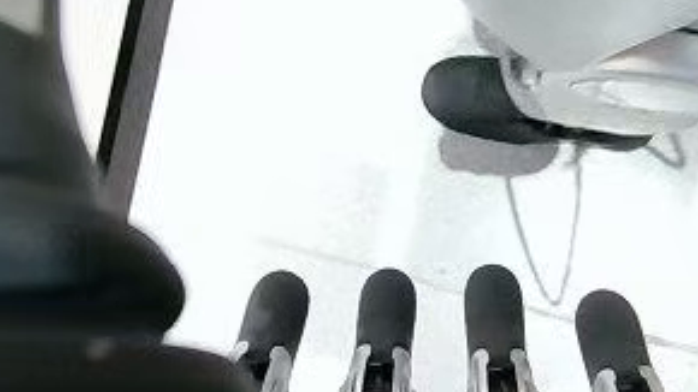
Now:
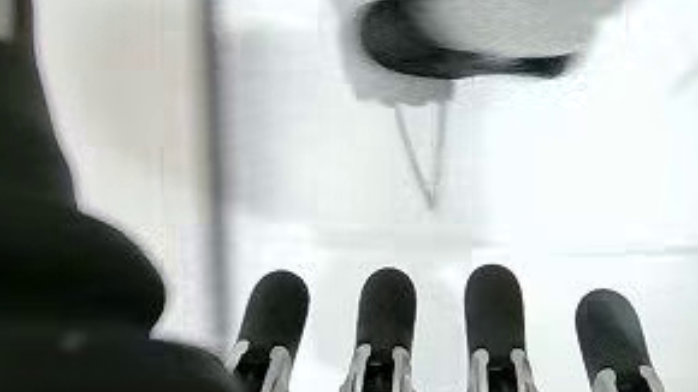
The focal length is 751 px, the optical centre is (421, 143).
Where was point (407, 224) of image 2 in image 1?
[289, 239]
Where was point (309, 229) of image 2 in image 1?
[191, 224]
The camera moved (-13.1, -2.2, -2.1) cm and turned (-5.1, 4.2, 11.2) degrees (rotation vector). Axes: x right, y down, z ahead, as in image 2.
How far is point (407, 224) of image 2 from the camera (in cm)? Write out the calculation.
Same point in image 1: (289, 239)
Lens distortion: small
Corrected for the turn = (289, 239) rotated by (5.1, -4.2, -11.2) degrees = (248, 202)
Disparity in x = 248 - 407 = -159 px
Pixels from centre = 248 - 421 = -173 px
Depth = (focal length × move right - pixels from centre × move ahead) / disparity = (751 × (-13.1) - (-173) × (-2.1)) / (-159) = (-9838.1 - 363.3) / (-159) = -10201.4 / (-159) = 64.2 cm
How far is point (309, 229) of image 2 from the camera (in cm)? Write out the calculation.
Same point in image 1: (191, 224)
Lens distortion: small
Corrected for the turn = (191, 224) rotated by (5.1, -4.2, -11.2) degrees = (146, 208)
Disparity in x = 146 - 309 = -163 px
Pixels from centre = 146 - 421 = -275 px
Depth = (focal length × move right - pixels from centre × move ahead) / disparity = (751 × (-13.1) - (-275) × (-2.1)) / (-163) = (-9838.1 - 577.5) / (-163) = -10415.6 / (-163) = 63.9 cm
